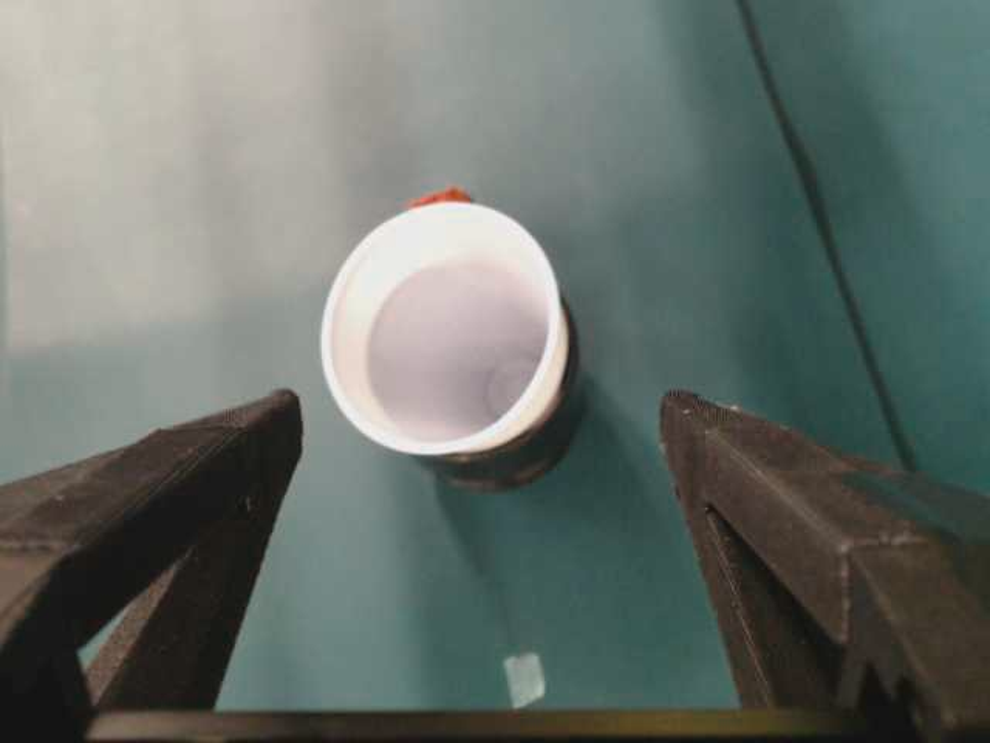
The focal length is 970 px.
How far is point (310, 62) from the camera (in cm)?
42.9
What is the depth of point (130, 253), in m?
0.414
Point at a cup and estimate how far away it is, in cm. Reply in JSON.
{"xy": [449, 341], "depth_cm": 34.8}
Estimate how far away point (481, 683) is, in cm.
34.5
